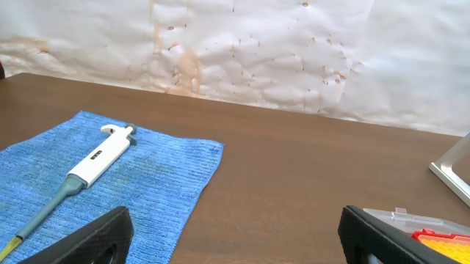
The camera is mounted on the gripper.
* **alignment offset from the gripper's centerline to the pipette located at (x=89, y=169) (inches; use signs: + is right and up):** -7.9, -4.4
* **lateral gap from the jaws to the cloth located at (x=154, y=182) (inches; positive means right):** -4.7
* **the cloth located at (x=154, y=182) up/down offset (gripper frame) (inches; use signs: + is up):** -5.5
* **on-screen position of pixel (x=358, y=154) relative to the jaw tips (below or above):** above
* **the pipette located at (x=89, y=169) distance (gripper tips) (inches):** 11.4
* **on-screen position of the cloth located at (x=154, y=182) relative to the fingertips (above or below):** above
